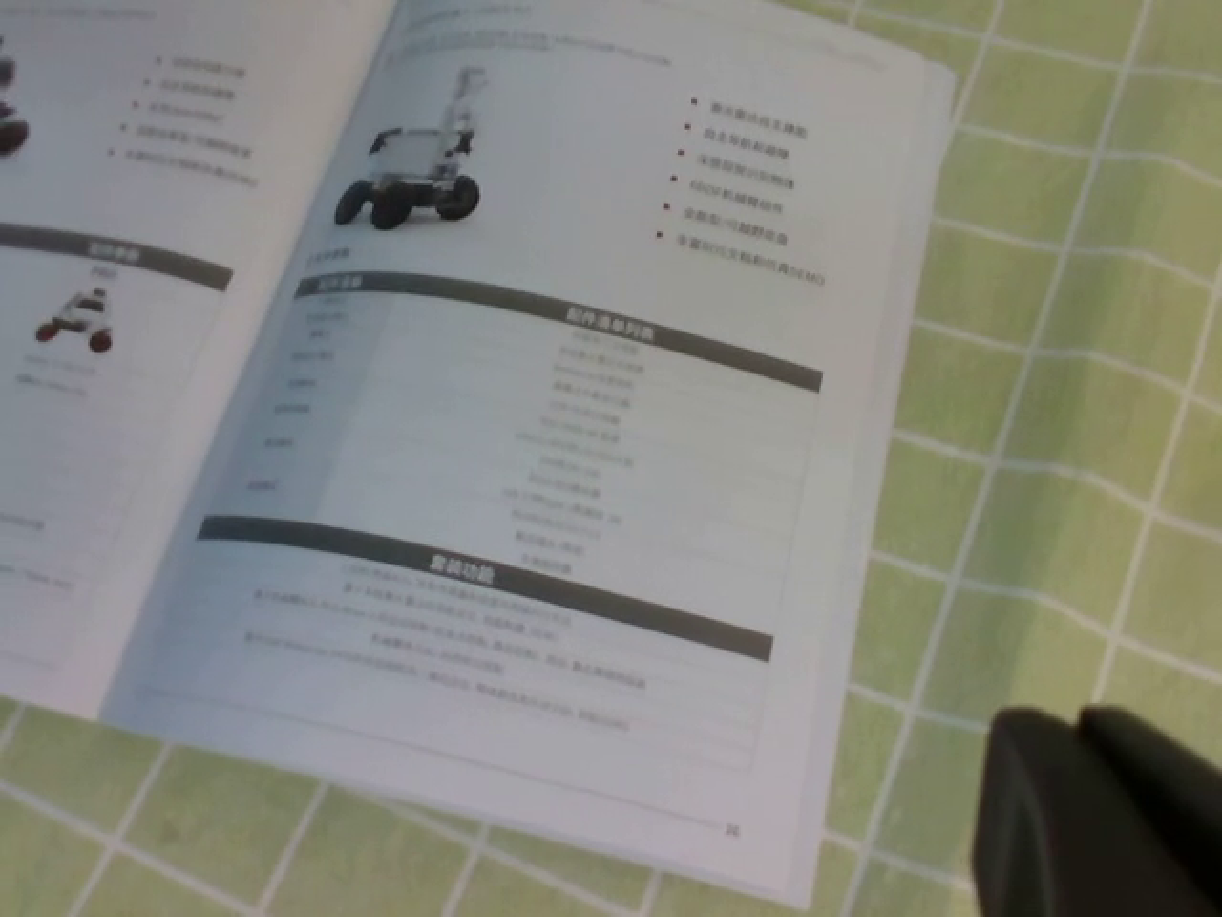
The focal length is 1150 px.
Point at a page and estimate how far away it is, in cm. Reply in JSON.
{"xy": [172, 125], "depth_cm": 42.9}
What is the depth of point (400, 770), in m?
0.32
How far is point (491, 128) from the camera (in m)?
0.40
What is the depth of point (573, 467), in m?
0.35
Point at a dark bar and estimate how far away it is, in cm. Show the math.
Pixel: (346, 543)
Opposite edges: (205, 519), (772, 641)
Size in pixels = √((772 - 205)² + (641 - 519)²) = 580 px
Physical size ≈ 17.8 cm
Depth = focal length × physical size / size in pixels = 1150 × 17.8 / 580 = 35.3 cm
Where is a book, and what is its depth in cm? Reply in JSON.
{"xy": [451, 339], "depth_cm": 36.9}
